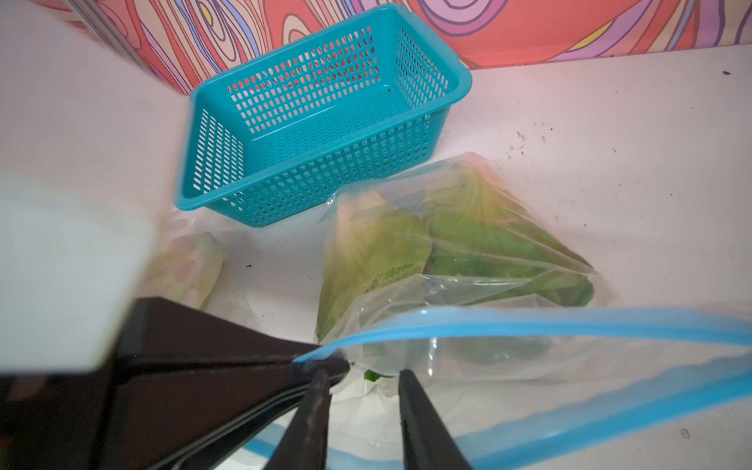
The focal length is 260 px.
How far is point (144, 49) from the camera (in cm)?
62.4
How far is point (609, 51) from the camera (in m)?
0.42
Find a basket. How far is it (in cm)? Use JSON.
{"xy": [325, 114], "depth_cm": 48.8}
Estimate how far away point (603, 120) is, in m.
0.34
